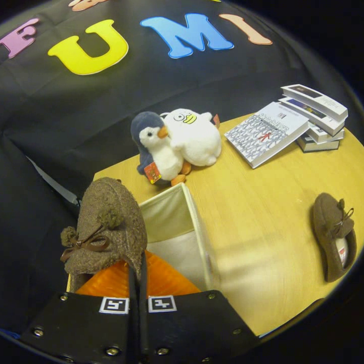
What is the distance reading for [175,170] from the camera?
0.45 metres

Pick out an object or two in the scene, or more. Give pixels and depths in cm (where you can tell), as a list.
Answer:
- white plush [195, 136]: 42.3 cm
- table [264, 227]: 32.2 cm
- grey-and-white penguin [155, 146]: 40.4 cm
- open box [199, 227]

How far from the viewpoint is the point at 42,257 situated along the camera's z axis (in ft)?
1.79

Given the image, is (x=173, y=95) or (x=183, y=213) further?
(x=173, y=95)

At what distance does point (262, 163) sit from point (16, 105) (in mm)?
1056

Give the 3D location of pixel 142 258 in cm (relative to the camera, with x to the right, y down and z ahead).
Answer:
(-2.8, 7.0, 11.7)

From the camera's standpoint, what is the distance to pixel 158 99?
0.63 m

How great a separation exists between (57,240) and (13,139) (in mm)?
718

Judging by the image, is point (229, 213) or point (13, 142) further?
point (13, 142)

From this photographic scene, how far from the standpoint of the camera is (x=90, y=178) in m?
0.84

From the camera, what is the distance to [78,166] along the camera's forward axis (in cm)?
76.6

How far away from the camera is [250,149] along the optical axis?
429 mm

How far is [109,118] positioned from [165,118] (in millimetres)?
355

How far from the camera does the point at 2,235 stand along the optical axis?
366mm

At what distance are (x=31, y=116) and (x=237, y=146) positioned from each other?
0.89m

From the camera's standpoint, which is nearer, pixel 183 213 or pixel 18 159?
pixel 183 213

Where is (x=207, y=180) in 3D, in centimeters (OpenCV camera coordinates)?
(7.1, -0.4, 46.3)

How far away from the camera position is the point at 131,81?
54.8cm
